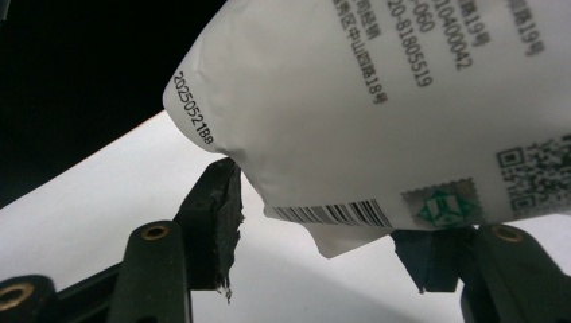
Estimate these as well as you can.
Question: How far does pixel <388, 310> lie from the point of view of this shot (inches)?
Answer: Approx. 5.7 in.

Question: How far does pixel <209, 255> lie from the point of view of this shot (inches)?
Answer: Approx. 3.0 in.

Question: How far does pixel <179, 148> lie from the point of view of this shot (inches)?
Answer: Approx. 12.4 in.

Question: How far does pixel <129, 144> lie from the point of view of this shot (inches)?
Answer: Approx. 13.7 in.

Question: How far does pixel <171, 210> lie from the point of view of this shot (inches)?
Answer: Approx. 9.4 in.

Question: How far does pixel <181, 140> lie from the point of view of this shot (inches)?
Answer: Approx. 12.9 in.

